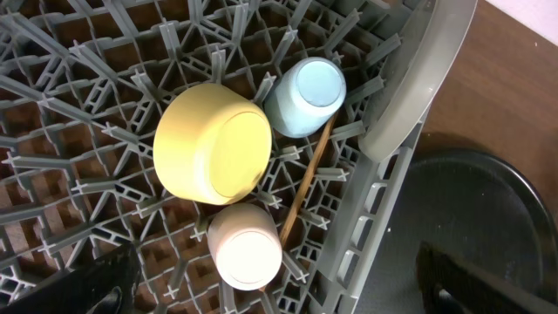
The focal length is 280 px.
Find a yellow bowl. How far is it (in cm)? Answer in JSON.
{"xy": [212, 145], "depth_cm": 22.6}
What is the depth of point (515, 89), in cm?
45.5
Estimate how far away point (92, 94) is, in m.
0.306
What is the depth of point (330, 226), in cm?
36.1
